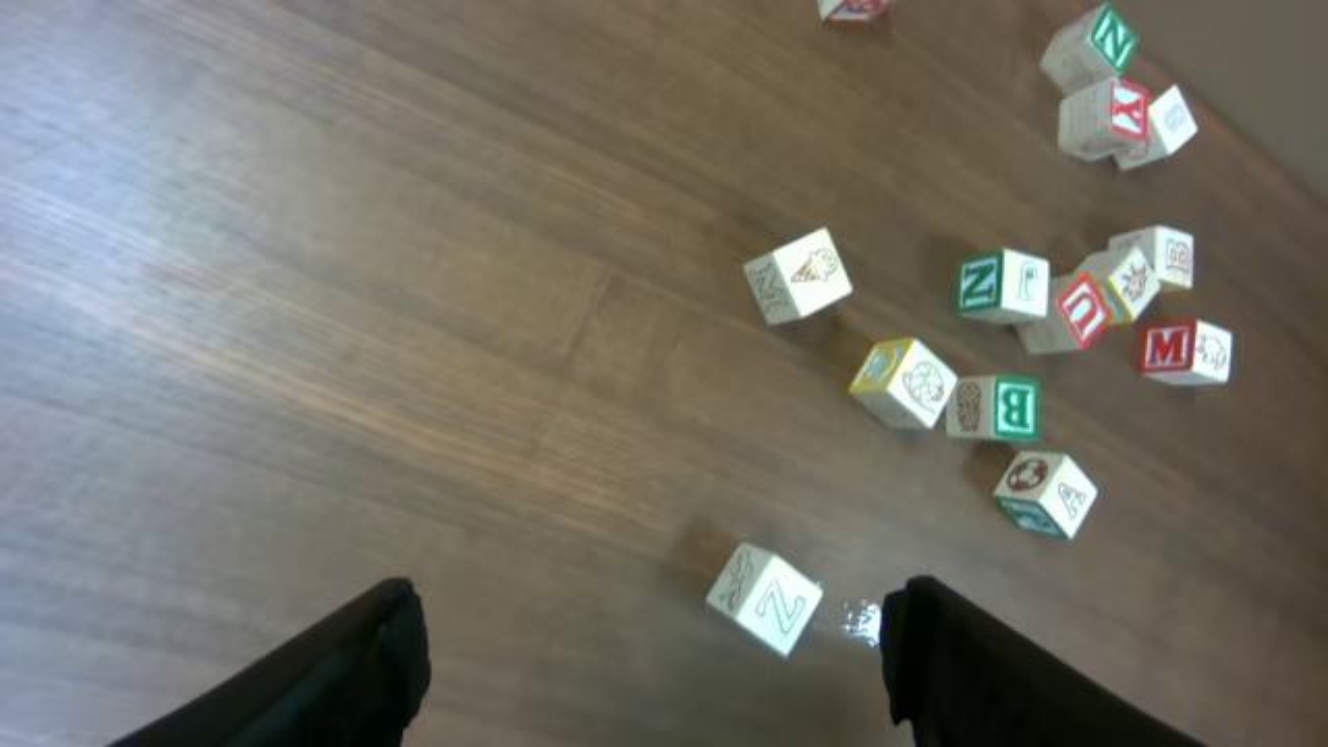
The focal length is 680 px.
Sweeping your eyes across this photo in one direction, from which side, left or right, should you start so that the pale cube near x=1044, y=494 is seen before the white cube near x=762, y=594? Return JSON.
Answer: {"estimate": "right"}
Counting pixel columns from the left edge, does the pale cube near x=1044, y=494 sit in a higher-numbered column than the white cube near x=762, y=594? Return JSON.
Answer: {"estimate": "yes"}
